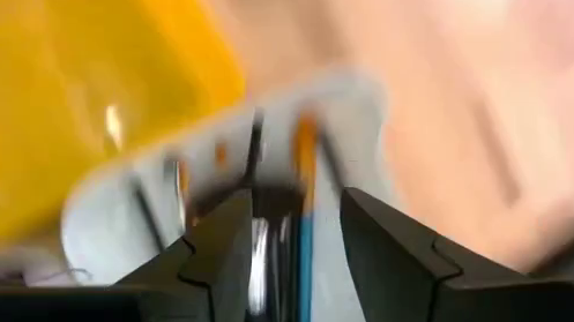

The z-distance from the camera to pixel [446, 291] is 63 millimetres.
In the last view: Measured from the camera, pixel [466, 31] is 258 millimetres away.
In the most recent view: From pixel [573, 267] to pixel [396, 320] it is 266 millimetres.
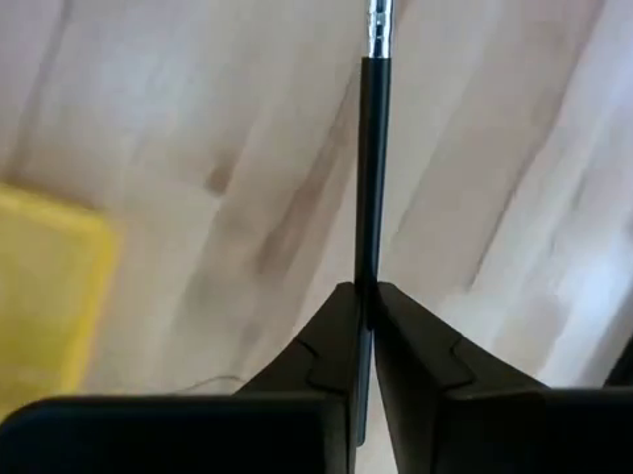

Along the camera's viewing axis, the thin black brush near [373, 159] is 92 millimetres out.
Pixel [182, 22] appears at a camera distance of 188 millimetres.
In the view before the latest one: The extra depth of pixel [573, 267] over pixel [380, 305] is 184 millimetres.
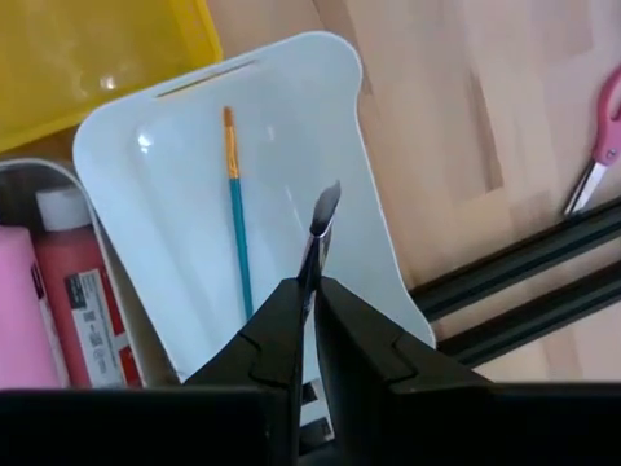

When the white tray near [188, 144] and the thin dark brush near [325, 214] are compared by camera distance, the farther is the white tray.
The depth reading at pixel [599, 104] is 320 millimetres.
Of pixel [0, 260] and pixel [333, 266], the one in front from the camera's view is pixel [0, 260].
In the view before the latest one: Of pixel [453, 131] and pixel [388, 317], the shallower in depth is pixel [388, 317].
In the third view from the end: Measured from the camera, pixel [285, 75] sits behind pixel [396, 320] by 150 millimetres.
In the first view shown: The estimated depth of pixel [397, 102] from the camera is 250 millimetres.
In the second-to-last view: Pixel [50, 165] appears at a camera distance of 193 millimetres.
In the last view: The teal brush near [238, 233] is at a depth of 275 millimetres.
